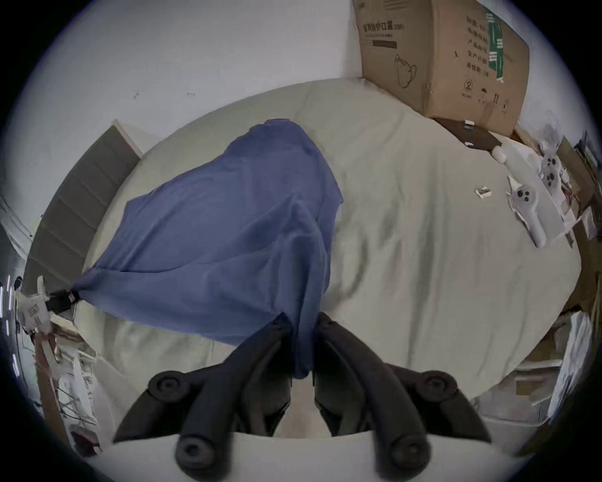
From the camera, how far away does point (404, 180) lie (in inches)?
9.45

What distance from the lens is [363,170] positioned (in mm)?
265

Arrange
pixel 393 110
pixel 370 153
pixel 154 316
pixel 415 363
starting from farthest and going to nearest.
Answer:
pixel 393 110, pixel 370 153, pixel 154 316, pixel 415 363

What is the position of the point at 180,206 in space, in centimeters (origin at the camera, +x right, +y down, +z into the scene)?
(-24.8, -7.2, 30.8)

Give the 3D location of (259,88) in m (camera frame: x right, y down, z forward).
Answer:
(-0.221, -0.803, 0.697)

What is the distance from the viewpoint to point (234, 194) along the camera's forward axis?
0.944ft

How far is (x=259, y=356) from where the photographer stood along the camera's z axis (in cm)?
6.3

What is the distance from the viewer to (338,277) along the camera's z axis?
7.58 inches

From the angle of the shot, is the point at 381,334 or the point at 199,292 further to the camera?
the point at 199,292

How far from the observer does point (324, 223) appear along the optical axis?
0.727 feet

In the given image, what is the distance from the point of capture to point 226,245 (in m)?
0.23

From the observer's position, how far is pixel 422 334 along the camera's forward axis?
0.14 m

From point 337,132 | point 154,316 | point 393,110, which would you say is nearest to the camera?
point 154,316

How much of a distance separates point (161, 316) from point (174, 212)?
207mm

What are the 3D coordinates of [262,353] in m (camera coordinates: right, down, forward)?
(-0.016, 0.047, 0.065)

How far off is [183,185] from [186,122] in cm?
84.5

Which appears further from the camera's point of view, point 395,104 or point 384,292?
point 395,104

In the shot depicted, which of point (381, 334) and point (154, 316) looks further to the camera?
point (154, 316)

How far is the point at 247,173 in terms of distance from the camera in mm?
306

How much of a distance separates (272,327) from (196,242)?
0.23 metres

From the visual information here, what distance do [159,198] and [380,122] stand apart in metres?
0.57

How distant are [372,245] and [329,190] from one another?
0.10 meters

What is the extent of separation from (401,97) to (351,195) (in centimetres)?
54.2
